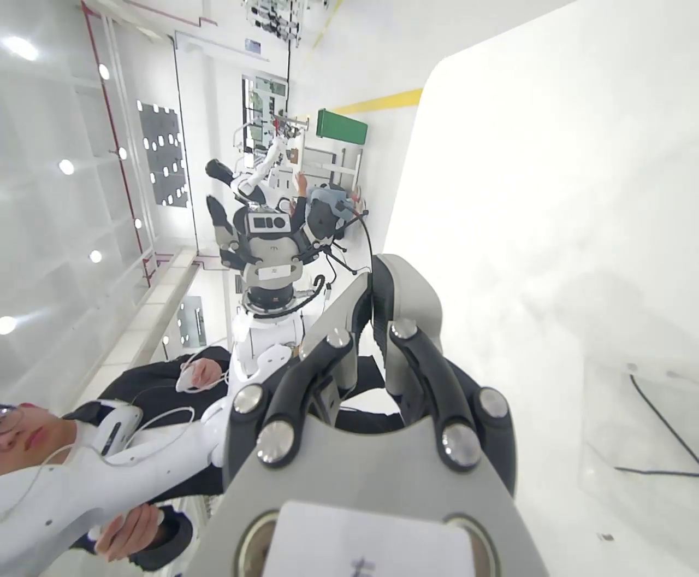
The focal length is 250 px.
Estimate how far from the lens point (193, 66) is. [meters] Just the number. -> 4.72
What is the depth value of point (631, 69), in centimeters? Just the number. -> 17
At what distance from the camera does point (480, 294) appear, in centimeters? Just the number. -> 30
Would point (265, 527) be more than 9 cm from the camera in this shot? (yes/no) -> No.
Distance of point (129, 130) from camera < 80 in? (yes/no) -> No.
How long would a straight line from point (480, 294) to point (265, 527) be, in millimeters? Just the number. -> 296
